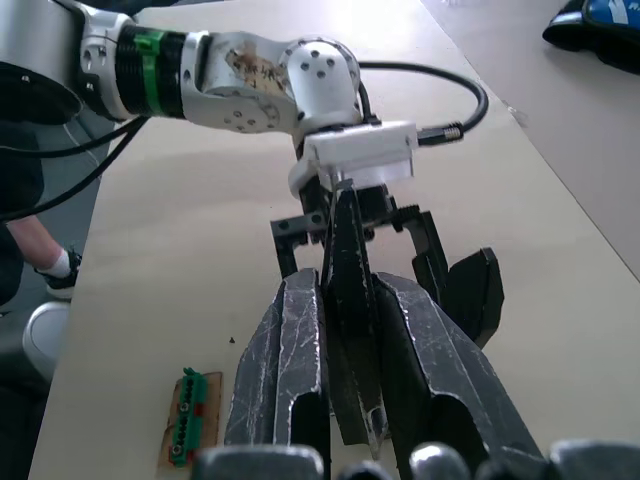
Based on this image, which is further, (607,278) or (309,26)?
(309,26)

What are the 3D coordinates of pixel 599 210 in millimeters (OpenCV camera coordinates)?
(216, -20, 304)

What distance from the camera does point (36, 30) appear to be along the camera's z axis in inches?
8.62

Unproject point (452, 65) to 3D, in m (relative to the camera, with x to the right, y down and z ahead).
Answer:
(0.147, -0.193, 0.442)

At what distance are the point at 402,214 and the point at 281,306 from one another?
15.9 cm

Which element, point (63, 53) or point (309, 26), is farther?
point (309, 26)

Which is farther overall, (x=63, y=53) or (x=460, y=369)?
(x=63, y=53)

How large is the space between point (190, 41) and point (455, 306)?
0.734ft

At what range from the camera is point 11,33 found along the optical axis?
0.700 feet

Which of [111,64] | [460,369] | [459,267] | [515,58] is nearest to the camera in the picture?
[460,369]

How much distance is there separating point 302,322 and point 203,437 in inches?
7.08

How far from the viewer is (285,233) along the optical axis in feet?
0.65

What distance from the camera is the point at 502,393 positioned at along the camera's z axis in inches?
2.36

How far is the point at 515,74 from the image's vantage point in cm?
42.6

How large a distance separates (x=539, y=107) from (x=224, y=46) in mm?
311

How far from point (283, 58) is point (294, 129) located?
0.04 meters

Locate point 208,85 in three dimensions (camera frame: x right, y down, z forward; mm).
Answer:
(-73, -96, 251)

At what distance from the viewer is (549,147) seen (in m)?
0.35

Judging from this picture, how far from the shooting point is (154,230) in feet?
1.02

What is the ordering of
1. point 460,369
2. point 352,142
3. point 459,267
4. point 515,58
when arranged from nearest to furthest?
point 460,369 < point 459,267 < point 352,142 < point 515,58

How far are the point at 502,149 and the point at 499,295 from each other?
257 mm

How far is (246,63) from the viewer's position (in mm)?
250

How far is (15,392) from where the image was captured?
14.33 inches
